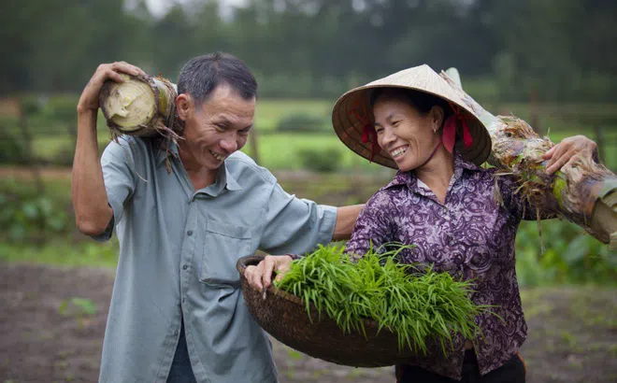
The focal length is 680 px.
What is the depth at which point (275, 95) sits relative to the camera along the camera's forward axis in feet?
121

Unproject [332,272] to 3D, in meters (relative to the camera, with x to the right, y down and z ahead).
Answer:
(0.08, 0.26, 2.22)

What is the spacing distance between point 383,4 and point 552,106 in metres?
21.7

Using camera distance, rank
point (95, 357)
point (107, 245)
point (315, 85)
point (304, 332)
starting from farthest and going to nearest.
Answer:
1. point (315, 85)
2. point (107, 245)
3. point (95, 357)
4. point (304, 332)

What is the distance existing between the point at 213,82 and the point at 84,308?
15.0 ft

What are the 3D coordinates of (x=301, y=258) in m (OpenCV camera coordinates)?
(-0.02, 0.23, 2.33)

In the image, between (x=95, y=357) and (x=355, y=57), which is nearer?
(x=95, y=357)

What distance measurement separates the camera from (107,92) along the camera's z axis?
2.33 m

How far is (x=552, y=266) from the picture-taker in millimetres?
7973

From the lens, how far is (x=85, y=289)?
24.1ft

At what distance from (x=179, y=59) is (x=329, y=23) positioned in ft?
34.2

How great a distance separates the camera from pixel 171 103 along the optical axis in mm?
2510

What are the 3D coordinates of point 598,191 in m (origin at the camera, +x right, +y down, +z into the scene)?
(0.91, 0.00, 2.13)

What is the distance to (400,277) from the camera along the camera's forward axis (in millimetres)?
2291

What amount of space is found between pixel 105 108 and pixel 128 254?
1.88 ft

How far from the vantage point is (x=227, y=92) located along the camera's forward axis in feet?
8.27

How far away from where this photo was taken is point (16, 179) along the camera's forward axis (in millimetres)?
11750

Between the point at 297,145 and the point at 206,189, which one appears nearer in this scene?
the point at 206,189

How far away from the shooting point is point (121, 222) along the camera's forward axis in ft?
8.64

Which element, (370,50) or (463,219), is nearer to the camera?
(463,219)

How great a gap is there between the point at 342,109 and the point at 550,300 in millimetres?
4821

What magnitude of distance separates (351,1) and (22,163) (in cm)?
3955

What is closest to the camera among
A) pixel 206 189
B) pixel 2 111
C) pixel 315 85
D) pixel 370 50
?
pixel 206 189
